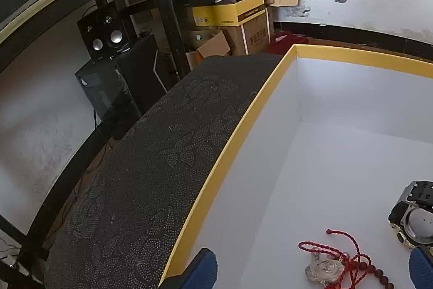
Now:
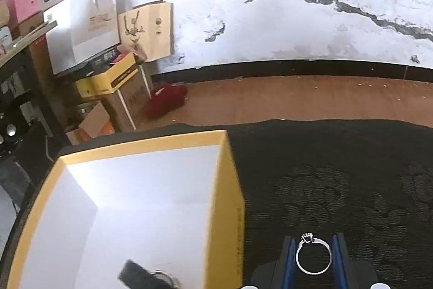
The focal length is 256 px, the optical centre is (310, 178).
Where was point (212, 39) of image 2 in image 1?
[342, 1]
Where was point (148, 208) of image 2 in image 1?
[383, 137]
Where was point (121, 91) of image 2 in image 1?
[244, 27]
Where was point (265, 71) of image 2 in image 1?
[390, 45]
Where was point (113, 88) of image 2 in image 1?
[238, 22]
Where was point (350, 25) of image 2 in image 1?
out of view
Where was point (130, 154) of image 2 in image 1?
[416, 74]
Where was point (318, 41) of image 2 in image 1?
out of view
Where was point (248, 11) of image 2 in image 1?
out of view
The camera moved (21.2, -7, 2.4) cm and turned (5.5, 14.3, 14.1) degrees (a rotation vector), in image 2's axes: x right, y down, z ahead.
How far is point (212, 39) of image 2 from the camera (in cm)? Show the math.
In image 1: (342, 1)
Lens distortion: too large to triangulate
Estimated depth ≈ 126.0 cm
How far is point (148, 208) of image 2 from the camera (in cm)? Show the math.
In image 1: (383, 137)
Lens distortion: too large to triangulate
Estimated depth ≈ 28.3 cm
